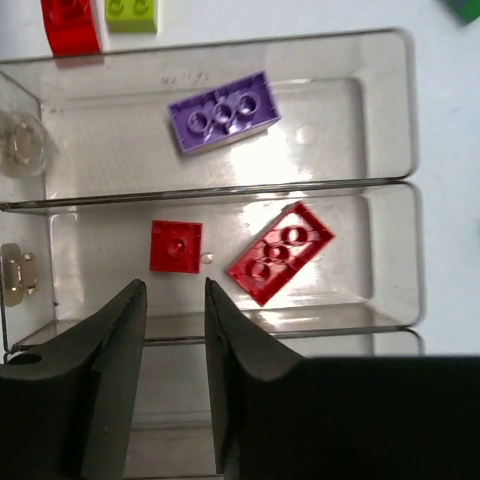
<question>Laying a cloth over one half of the frame, right or left, which half leaves the green brick at x=141, y=19 covered? Answer in JSON.</question>
<answer>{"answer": "left"}</answer>
<question>To put the green brick at x=141, y=19 at the image centre by turning the camera, should the camera turn right or left? Answer in JSON.</question>
<answer>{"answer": "left"}</answer>
